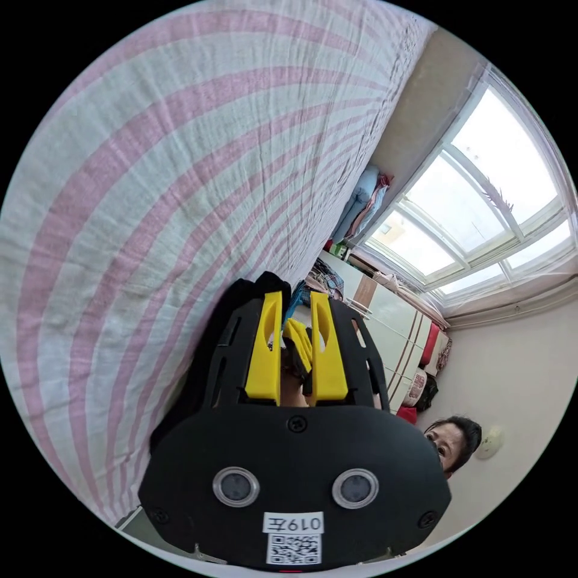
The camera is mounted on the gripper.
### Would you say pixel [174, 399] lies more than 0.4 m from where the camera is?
no

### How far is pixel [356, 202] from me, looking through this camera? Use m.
1.17 m

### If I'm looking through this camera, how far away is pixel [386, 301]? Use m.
2.35 m

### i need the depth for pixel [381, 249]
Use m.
2.59 m

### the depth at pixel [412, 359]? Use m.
2.14 m

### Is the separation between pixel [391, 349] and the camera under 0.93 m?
no

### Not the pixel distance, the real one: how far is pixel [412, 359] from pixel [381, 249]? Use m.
1.87 m

